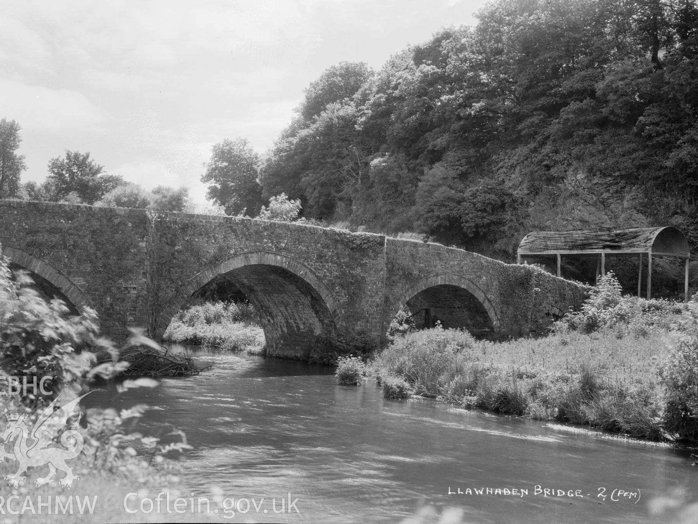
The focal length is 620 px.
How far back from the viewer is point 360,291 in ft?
63.8

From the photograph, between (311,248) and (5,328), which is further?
(311,248)

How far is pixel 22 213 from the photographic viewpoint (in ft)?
44.6

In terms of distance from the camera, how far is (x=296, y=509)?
6578mm

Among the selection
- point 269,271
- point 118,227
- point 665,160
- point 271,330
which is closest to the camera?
point 118,227

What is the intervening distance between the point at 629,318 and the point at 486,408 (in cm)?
853

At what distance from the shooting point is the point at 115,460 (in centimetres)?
434

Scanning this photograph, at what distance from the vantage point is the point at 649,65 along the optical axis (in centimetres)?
2836

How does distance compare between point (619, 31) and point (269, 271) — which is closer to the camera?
point (269, 271)

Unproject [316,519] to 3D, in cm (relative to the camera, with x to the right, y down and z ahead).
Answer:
(-33, 262, 636)

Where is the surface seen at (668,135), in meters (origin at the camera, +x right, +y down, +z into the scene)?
(14.15, -5.59, 27.48)

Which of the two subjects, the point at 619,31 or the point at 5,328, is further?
the point at 619,31

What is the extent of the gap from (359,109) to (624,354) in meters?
33.4

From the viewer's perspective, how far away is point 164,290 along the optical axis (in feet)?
50.4

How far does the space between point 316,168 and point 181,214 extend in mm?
29261

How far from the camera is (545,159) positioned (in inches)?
1259

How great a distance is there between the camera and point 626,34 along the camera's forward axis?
32.6m

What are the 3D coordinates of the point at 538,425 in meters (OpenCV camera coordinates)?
(3.57, 3.06, 11.69)

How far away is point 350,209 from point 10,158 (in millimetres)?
27681

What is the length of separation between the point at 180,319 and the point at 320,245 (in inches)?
530

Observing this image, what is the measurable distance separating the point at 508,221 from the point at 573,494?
25624 mm

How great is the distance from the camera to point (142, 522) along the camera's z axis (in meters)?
3.60

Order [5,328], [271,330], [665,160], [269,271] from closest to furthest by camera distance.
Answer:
[5,328] → [269,271] → [271,330] → [665,160]
